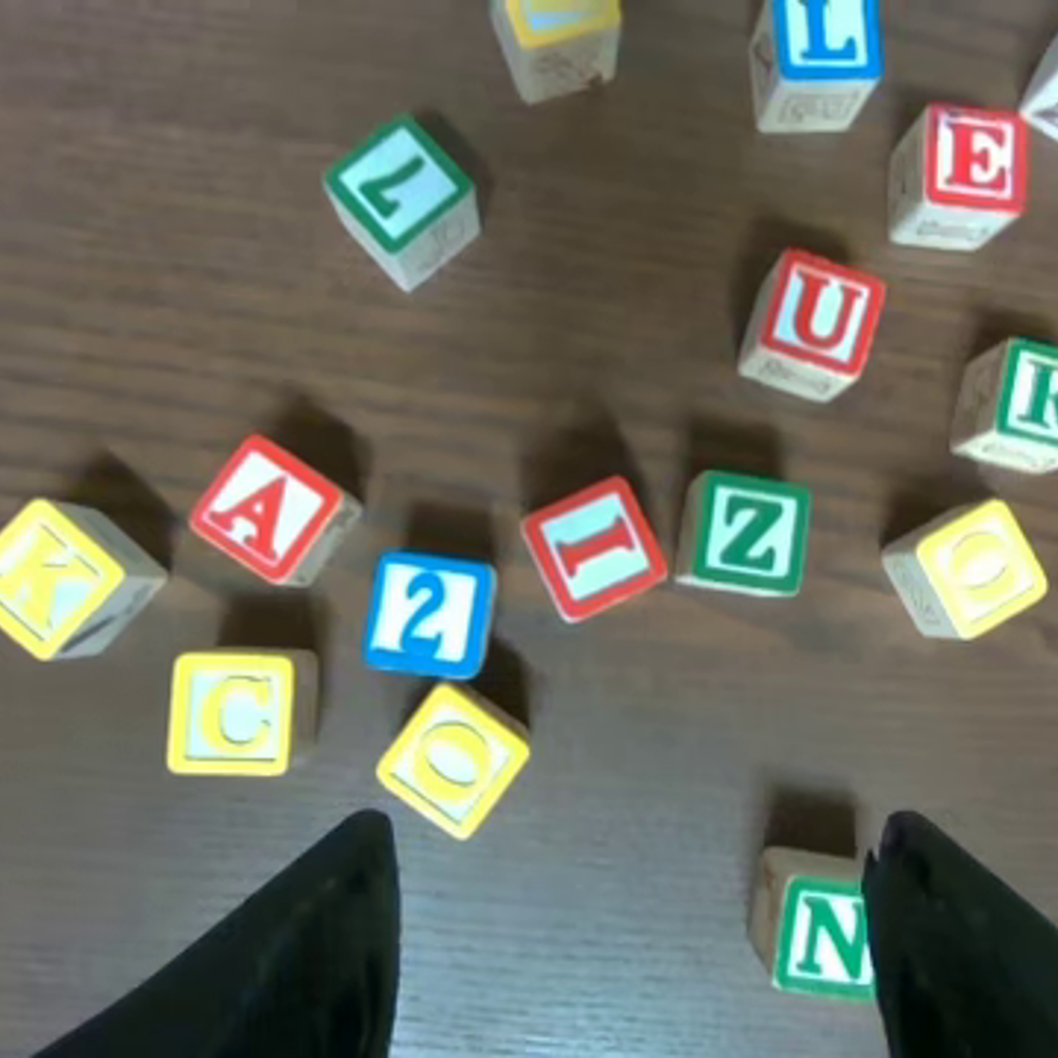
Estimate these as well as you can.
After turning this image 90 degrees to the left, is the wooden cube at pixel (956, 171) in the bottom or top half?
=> Top
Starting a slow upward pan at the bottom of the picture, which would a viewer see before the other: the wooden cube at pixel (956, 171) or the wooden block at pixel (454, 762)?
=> The wooden block
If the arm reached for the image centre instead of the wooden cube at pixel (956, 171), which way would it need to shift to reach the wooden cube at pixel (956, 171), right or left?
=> Right
